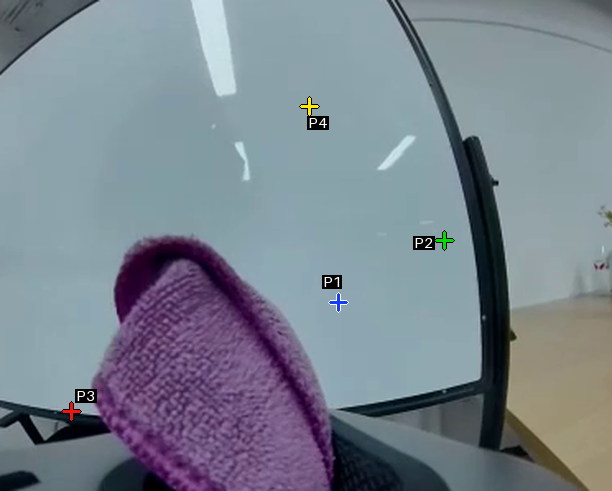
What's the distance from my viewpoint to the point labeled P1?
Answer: 10.9in.
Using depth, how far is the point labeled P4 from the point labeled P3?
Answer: Roughly 23.5in.
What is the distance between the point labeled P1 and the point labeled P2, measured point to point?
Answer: About 5.9in apart.
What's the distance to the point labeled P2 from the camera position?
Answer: I'd estimate 11.2in.
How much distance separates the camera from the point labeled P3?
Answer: Depth: 9.8in.
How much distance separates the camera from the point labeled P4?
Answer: It's roughly 12.0in from the lens.
